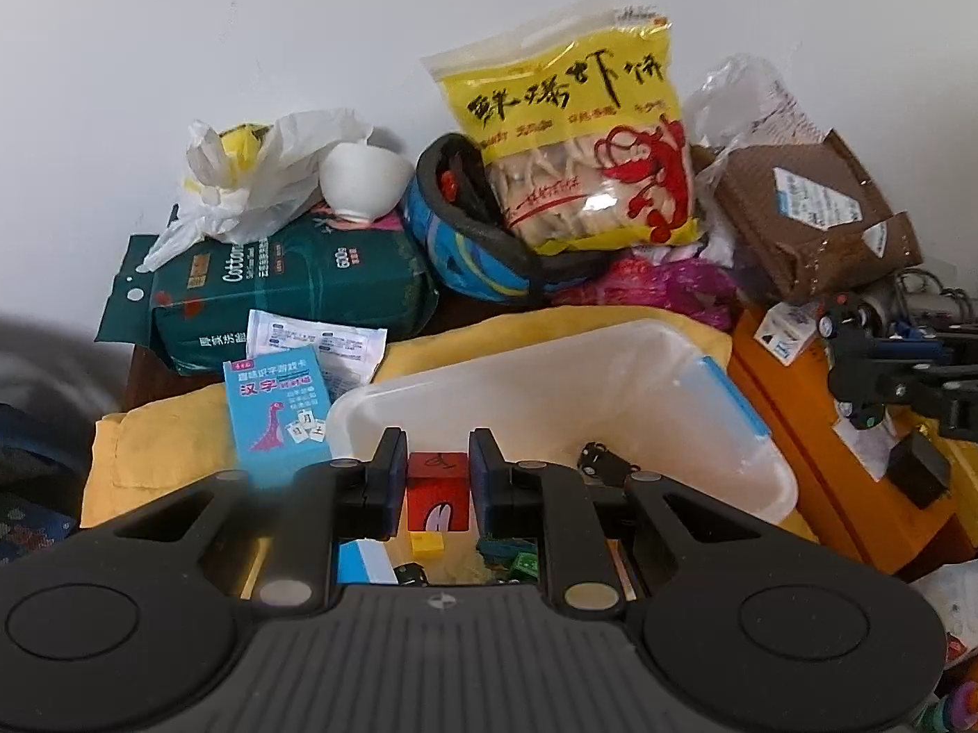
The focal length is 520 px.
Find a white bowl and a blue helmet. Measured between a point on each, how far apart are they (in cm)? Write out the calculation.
White bowl: pixel (365, 178), depth ~ 49.0 cm
Blue helmet: pixel (473, 240), depth ~ 48.4 cm
Difference across the image ~ 12.2 cm
Depth difference = 49.0 - 48.4 = 0.6 cm
Total distance = sqrt(difference across the image**2 + depth difference**2) = sqrt(12.2**2 + 0.6**2) = 12.2 cm
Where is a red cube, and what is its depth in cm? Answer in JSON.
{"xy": [438, 495], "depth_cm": 13.2}
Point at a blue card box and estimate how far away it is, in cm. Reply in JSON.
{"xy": [278, 407], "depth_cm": 38.6}
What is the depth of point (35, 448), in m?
0.53
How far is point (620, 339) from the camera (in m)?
0.37
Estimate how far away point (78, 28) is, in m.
0.38
